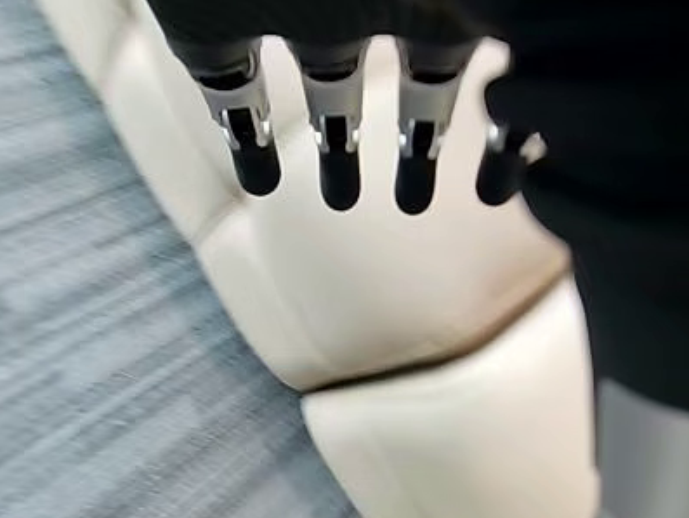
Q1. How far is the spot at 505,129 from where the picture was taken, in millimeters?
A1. 132 millimeters

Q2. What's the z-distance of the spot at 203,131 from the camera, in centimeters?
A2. 60.9 centimeters

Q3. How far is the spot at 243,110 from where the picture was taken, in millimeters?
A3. 154 millimeters

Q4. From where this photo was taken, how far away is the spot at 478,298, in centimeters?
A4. 38.7 centimeters

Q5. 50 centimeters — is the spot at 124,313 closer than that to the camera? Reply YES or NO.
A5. NO

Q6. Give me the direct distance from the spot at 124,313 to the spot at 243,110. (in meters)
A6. 0.576 meters

